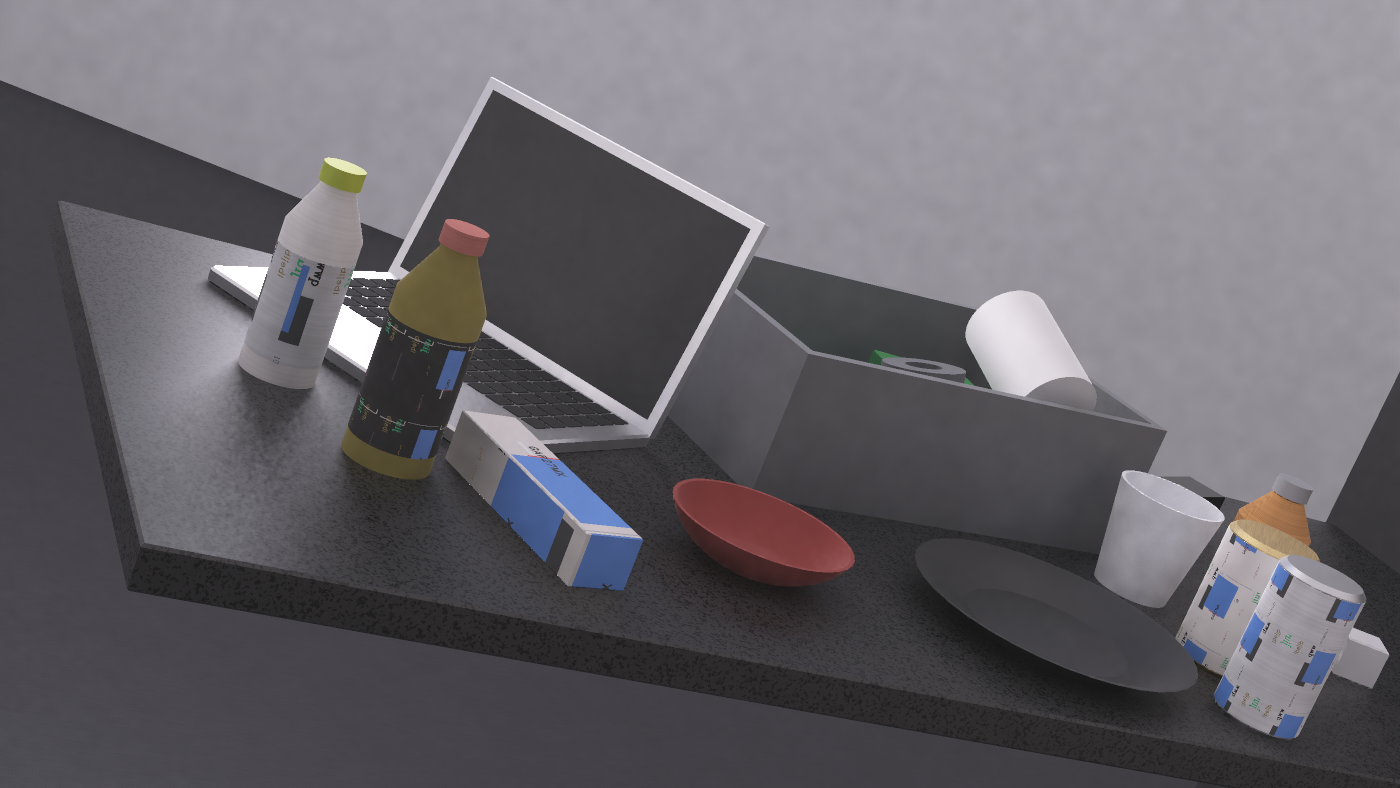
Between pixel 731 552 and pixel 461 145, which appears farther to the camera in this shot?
pixel 461 145

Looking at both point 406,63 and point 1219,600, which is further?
point 406,63

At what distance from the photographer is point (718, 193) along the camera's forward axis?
463.4cm

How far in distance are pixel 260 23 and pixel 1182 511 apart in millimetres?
3267

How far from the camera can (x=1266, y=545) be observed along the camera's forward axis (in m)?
1.619

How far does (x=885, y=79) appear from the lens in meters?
4.539

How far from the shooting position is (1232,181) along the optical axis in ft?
14.849

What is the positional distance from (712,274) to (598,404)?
134 mm

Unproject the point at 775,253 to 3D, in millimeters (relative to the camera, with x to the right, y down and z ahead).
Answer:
(163, -303, 4655)

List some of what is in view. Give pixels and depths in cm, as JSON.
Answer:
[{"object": "laptop", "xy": [562, 276], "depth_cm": 171.2}, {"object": "box", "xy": [544, 501], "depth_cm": 136.9}]

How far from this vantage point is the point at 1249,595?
1.624 metres

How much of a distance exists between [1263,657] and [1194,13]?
3120mm

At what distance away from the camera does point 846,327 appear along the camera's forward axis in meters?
1.934

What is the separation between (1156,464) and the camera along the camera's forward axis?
4695 mm

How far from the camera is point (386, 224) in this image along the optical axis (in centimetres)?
471.9

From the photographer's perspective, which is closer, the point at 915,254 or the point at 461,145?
the point at 461,145

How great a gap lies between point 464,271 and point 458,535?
16.9cm

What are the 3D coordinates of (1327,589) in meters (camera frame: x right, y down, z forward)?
(0.443, 0.138, 1.524)
